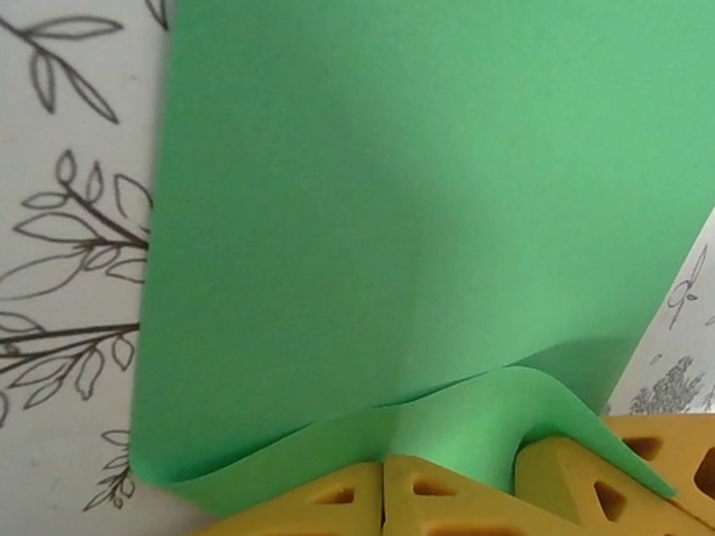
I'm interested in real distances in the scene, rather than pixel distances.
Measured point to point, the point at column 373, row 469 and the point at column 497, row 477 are 39 mm apart.
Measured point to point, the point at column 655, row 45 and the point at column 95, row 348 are 73 mm apart.
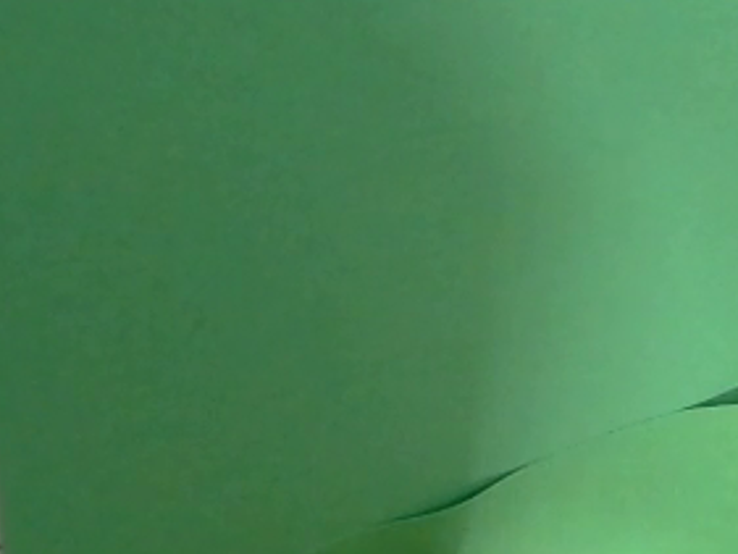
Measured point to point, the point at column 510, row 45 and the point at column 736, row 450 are 63 mm apart.
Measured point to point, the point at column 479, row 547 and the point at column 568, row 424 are 14 mm apart.
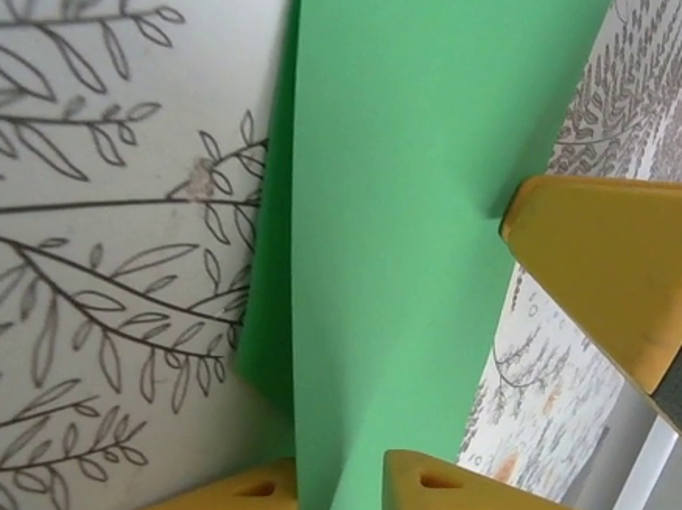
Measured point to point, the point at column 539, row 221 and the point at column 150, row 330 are 81 mm apart.
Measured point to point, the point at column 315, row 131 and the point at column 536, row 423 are 244 mm apart.
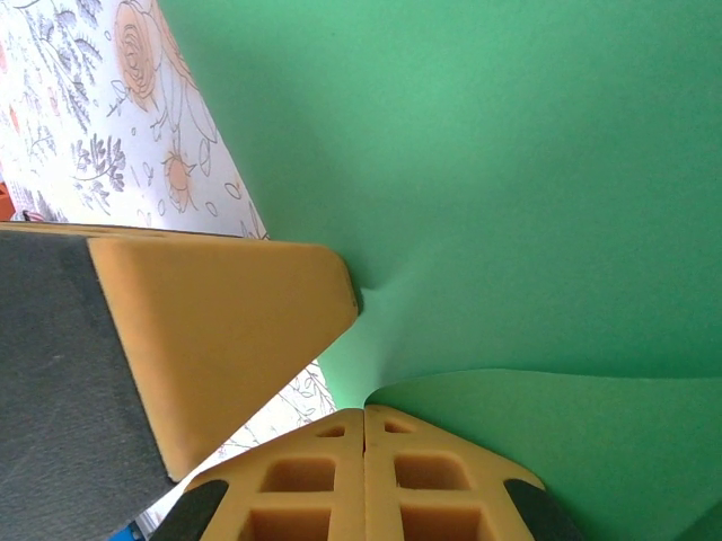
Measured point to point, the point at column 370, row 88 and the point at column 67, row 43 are 168 mm apart.
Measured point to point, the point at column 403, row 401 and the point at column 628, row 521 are 41 mm apart.
